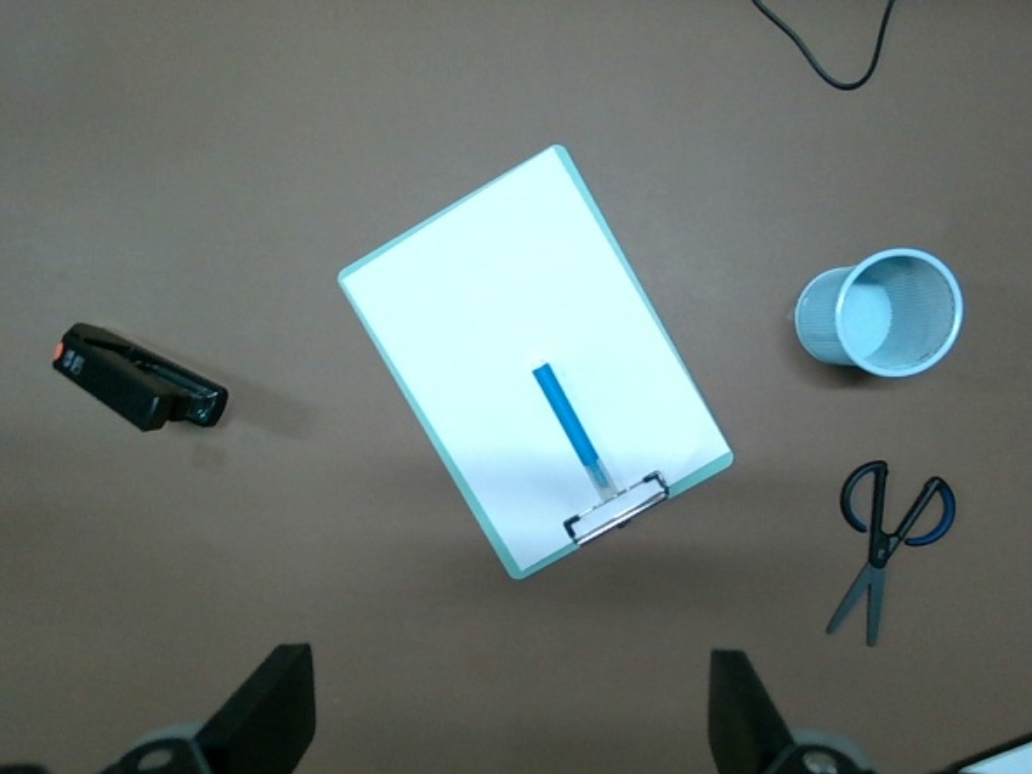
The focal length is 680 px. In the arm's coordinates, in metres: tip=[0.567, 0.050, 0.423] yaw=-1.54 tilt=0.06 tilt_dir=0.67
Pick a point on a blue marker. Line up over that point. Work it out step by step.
Blue marker: pixel (544, 373)
Where the gripper would land: (563, 458)
Offset right in the image ≈ -0.015 m
Offset up in the image ≈ 0.072 m
Image right, in the arm's axes = (cos(yaw), sin(yaw)) = (cos(-1.54), sin(-1.54)) = (0.031, -1.000)
Image up, in the arm's axes = (-sin(yaw), cos(yaw)) = (1.000, 0.031)
Move = offset right × image right + offset up × image up = -0.015 × (0.031, -1.000) + 0.072 × (1.000, 0.031) = (0.072, 0.017) m
Goal = tip + move = (0.567, 0.050) + (0.072, 0.017) = (0.639, 0.067) m
Distance to move = √(0.072² + 0.017²) = 0.074 m
Lined up before moving (within 0.02 m)? 0.074 ≥ 0.02, so no
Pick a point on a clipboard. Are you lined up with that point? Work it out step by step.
Clipboard: pixel (513, 286)
Where the gripper would land: (563, 458)
Offset right in the image ≈ -0.041 m
Offset up in the image ≈ 0.147 m
Image right, in the arm's axes = (cos(yaw), sin(yaw)) = (cos(-1.54), sin(-1.54)) = (0.031, -1.000)
Image up, in the arm's axes = (-sin(yaw), cos(yaw)) = (1.000, 0.031)
Move = offset right × image right + offset up × image up = -0.041 × (0.031, -1.000) + 0.147 × (1.000, 0.031) = (0.146, 0.046) m
Goal = tip + move = (0.567, 0.050) + (0.146, 0.046) = (0.713, 0.096) m
Distance to move = √(0.146² + 0.046²) = 0.153 m
Lined up (within 0.02 m)? 0.153 ≥ 0.02, so no
